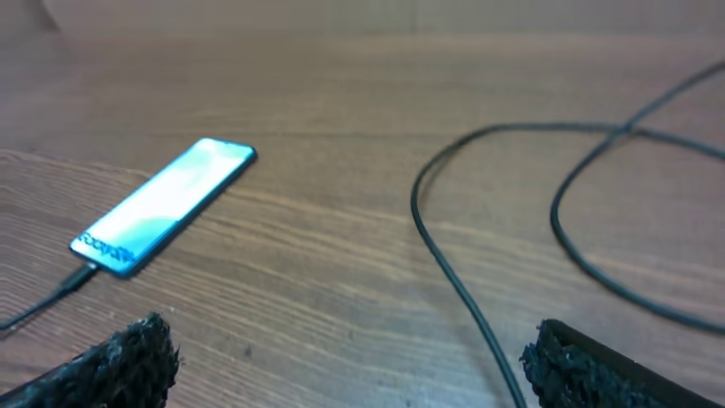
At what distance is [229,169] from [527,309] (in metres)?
0.263

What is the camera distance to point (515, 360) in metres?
0.190

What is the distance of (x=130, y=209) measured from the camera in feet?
1.021

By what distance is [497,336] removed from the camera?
0.200 metres

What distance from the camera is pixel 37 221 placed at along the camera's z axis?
329 millimetres

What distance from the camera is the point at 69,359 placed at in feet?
0.735

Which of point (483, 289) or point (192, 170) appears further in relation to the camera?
point (192, 170)

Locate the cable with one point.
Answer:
(450, 273)

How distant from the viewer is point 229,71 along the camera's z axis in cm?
52.5

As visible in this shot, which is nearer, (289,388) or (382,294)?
(289,388)

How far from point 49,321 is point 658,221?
16.34 inches

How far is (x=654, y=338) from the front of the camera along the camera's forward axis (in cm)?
18.9

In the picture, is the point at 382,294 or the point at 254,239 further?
the point at 254,239

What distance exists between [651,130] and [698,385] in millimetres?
218

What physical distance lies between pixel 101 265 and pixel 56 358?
0.218 ft

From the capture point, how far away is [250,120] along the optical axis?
0.413m

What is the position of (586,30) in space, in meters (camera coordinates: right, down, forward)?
(0.287, -0.218, 0.460)

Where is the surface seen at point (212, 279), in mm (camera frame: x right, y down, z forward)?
(-102, 54, 255)
